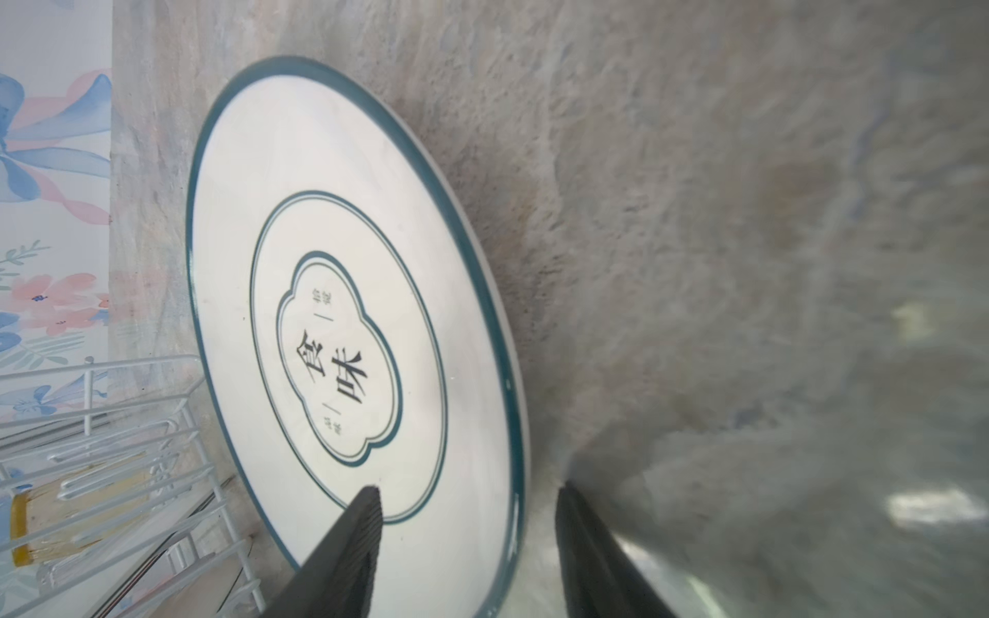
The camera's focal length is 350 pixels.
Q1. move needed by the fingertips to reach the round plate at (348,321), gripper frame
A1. 4.5cm left, 2.3cm up and 5.7cm forward.

